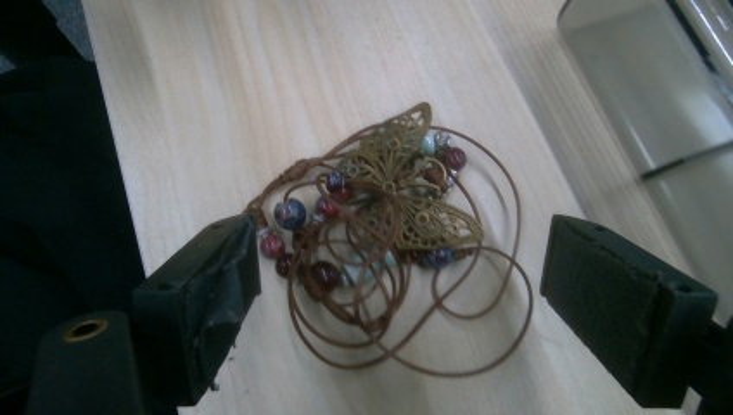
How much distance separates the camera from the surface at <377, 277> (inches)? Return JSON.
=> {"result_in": 4.5}
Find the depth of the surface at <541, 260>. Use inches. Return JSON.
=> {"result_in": 4.7}
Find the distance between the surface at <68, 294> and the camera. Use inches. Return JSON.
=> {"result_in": 6.2}
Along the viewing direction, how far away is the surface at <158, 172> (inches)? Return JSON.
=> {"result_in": 5.0}
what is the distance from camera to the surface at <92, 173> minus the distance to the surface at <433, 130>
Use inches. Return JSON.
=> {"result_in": 1.1}
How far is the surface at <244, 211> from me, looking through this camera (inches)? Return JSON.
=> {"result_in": 4.8}
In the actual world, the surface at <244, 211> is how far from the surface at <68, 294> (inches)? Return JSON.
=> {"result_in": 3.9}
